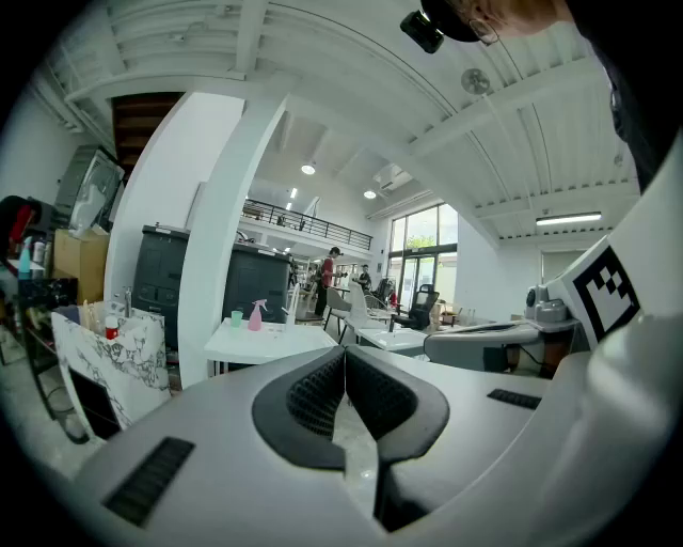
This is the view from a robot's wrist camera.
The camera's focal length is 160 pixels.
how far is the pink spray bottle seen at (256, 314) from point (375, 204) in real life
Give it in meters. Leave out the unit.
7.66

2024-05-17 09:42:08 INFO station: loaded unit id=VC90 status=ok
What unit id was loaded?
VC90

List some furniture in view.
White table, office chair, other chairs

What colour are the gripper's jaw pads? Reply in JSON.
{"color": "black"}

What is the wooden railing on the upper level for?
The railing on the upper level looks like dark metal, not wood, and it guards the edge of that level.

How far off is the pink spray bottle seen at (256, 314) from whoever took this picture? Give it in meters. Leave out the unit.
0.96

